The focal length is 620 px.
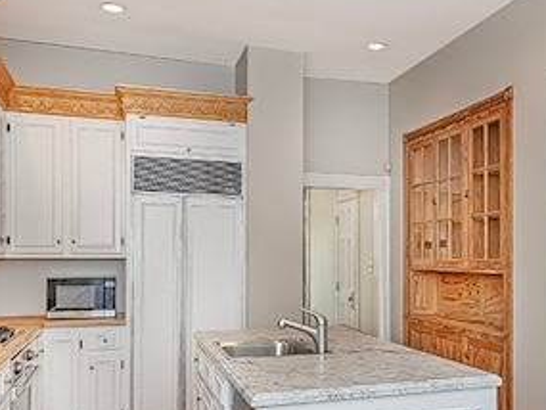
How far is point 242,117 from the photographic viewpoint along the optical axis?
504cm

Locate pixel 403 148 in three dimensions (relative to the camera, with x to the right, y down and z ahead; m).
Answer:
(1.19, -0.50, 5.57)

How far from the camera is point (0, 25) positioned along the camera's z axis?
489 cm

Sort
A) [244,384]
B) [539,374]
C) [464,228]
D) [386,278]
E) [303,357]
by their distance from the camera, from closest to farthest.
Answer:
[244,384] < [303,357] < [539,374] < [464,228] < [386,278]

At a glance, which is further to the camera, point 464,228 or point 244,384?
point 464,228

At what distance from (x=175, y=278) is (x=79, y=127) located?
1341 millimetres

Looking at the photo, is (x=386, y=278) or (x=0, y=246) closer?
(x=0, y=246)

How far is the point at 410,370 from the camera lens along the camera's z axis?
2.33 meters

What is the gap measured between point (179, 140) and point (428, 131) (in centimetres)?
202

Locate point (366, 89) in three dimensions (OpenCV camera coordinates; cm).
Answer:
(91, -108, 590)

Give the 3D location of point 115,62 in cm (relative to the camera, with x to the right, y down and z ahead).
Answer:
(-125, -115, 539)

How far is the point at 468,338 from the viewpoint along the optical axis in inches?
174

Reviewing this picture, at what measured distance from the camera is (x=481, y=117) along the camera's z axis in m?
4.33

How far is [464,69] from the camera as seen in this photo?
15.1 feet

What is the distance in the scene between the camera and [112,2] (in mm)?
4349

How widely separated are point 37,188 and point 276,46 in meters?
2.10

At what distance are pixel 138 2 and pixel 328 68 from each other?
183cm

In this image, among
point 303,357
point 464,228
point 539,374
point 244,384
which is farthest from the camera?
point 464,228

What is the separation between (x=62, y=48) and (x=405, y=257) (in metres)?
3.31

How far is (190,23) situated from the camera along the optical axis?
4.66 meters

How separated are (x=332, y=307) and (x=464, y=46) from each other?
3607 millimetres

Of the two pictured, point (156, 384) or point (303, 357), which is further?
point (156, 384)

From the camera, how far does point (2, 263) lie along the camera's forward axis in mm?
5033
